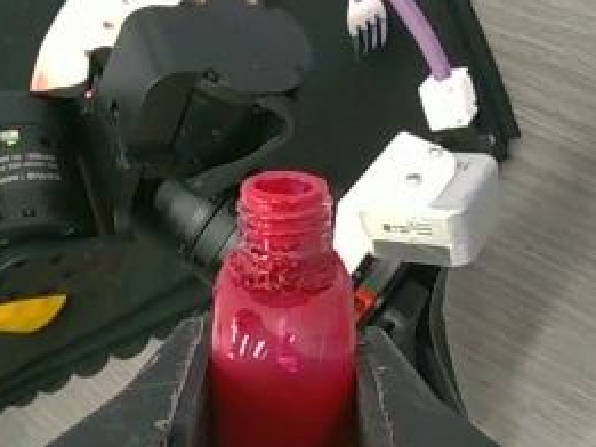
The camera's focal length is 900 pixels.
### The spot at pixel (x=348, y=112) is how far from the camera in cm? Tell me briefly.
The spot at pixel (x=348, y=112) is at a depth of 55.5cm.

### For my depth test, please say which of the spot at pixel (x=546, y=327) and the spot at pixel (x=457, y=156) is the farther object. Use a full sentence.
As for the spot at pixel (x=546, y=327) and the spot at pixel (x=457, y=156), the farther away is the spot at pixel (x=546, y=327).

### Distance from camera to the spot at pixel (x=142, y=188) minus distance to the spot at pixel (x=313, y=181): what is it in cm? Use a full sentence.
The depth of the spot at pixel (x=142, y=188) exceeds that of the spot at pixel (x=313, y=181) by 24.6cm.

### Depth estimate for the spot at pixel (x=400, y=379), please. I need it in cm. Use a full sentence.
From the look of it, the spot at pixel (x=400, y=379) is 11.3cm from the camera.

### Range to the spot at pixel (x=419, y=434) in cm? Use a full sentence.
The distance from the camera to the spot at pixel (x=419, y=434) is 9.4cm.

